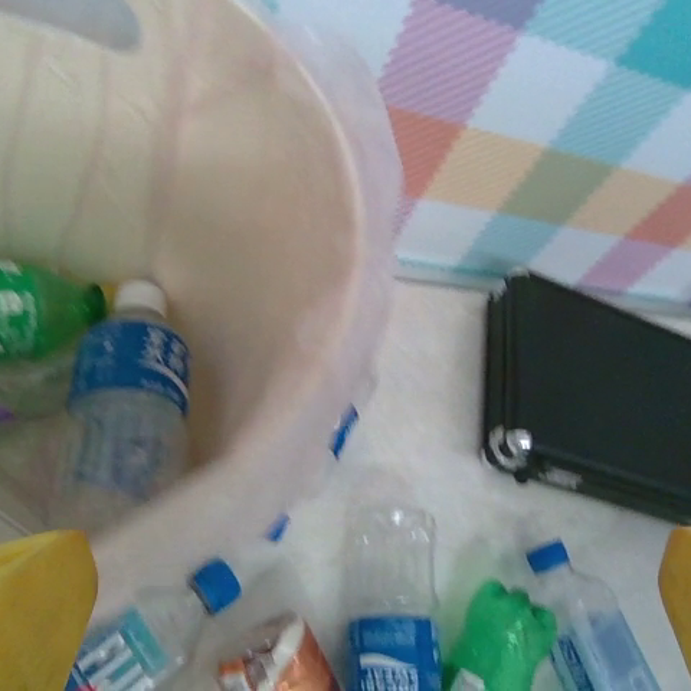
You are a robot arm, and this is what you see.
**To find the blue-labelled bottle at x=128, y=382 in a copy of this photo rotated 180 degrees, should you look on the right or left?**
right

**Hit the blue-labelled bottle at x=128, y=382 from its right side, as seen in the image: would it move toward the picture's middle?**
no

